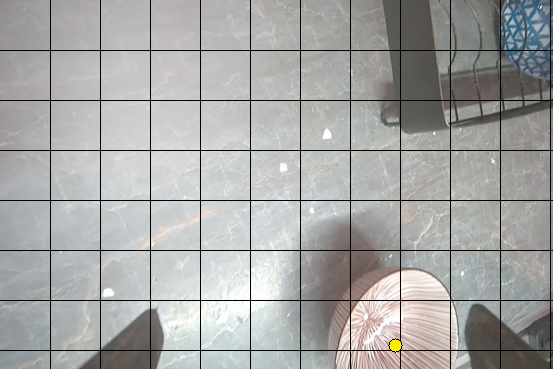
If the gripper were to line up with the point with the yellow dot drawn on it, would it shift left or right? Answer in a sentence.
It's right for the point with the yellow dot drawn on it.
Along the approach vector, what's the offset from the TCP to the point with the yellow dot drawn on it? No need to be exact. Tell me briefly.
11 centimetres from the fingertips.
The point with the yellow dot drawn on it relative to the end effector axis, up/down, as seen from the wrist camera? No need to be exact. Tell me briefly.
About 18 centimetres down.
